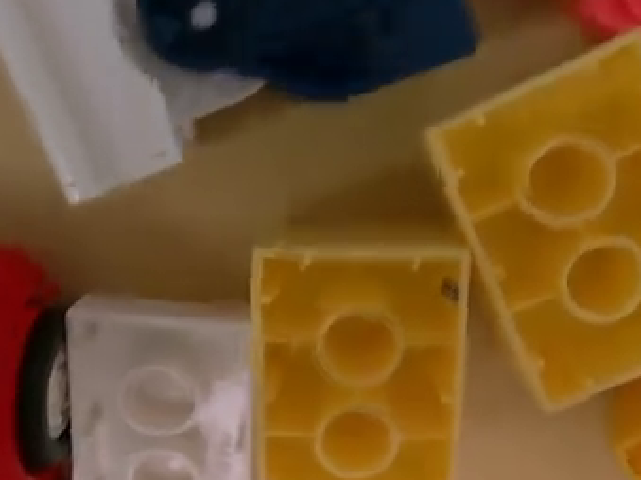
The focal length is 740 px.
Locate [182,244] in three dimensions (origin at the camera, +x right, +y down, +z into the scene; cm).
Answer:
(-2.5, 0.1, 13.2)

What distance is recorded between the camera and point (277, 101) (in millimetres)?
127

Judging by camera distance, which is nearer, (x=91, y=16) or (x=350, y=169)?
(x=91, y=16)

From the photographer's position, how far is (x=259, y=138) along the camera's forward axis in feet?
0.420

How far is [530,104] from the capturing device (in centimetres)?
10.7

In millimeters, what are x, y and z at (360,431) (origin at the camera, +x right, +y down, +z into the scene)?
(6, 31, 119)

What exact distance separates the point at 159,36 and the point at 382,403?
0.207ft

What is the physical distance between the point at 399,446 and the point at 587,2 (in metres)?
0.074

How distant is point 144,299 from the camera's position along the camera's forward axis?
0.439 feet

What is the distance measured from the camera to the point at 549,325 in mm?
114

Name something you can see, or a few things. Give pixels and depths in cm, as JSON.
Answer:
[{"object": "white bar", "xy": [51, 14], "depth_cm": 8.6}, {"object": "yellow two-stud brick", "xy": [358, 390], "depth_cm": 11.6}, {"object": "whitish brick", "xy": [159, 471], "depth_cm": 12.8}]

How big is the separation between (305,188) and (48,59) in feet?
0.175

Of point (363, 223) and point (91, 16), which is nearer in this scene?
point (91, 16)

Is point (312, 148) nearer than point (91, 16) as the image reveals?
No

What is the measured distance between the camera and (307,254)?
0.109m

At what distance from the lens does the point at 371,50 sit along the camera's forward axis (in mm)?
95

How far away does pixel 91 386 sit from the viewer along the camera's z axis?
125 mm
